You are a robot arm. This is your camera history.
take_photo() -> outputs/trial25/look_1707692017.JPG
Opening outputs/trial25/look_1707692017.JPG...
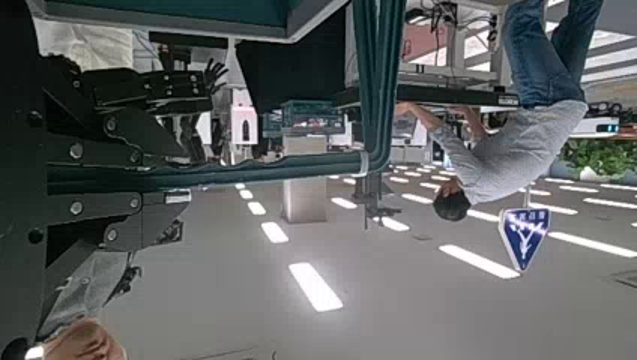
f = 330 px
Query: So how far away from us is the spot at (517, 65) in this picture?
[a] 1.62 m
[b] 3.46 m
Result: [a] 1.62 m
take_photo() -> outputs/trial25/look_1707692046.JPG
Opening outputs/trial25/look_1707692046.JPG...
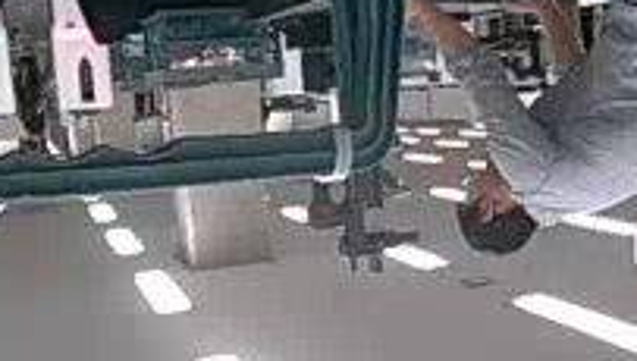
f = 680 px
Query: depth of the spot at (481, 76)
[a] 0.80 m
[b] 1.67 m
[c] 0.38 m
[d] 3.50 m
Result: [b] 1.67 m
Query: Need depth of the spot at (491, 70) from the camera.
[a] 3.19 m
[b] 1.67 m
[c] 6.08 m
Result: [b] 1.67 m
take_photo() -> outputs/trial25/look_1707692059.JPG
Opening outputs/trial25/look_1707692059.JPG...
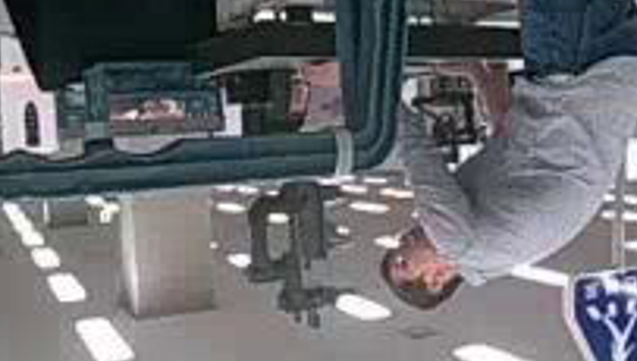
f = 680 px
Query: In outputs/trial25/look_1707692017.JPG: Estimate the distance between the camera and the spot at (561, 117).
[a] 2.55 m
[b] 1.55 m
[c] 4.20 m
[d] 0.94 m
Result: [b] 1.55 m
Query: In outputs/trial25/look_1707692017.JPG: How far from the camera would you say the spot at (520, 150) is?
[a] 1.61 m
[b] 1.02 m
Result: [a] 1.61 m
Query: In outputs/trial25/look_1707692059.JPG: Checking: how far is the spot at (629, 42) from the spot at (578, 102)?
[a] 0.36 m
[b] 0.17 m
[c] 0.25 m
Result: [b] 0.17 m
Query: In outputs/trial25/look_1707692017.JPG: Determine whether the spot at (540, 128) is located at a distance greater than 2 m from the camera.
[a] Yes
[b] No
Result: [b] No
